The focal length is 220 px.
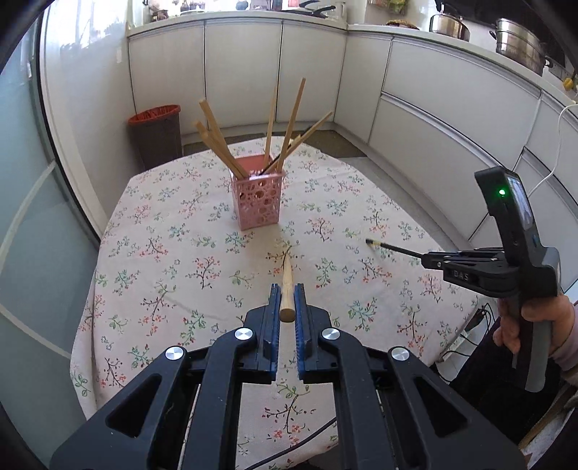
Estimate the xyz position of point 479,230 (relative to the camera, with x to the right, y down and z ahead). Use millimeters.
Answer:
(702, -23, 595)

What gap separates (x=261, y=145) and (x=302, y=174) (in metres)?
0.158

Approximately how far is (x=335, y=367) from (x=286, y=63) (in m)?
1.338

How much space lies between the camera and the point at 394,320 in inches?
10.76

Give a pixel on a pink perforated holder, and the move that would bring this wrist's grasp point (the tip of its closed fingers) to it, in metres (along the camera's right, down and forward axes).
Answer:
(257,200), offset (-0.047, -0.090, 0.205)

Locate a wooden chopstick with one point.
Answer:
(287, 278)

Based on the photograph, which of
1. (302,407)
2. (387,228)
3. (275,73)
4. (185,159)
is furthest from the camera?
(275,73)

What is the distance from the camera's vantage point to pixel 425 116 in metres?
0.693

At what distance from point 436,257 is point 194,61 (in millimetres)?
1243

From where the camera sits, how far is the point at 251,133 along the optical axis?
4.097 ft

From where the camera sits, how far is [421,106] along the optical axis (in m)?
0.697

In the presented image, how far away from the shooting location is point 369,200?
0.453 meters

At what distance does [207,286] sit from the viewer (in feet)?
0.957

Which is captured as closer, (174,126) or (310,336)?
(310,336)

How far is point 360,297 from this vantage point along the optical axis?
0.298 metres

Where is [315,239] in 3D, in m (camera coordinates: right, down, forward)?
(0.044, 0.006, 0.366)

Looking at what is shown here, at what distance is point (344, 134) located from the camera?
132.9 cm

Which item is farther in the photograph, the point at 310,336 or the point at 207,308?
the point at 207,308

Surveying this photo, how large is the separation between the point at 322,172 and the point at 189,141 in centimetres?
97.9
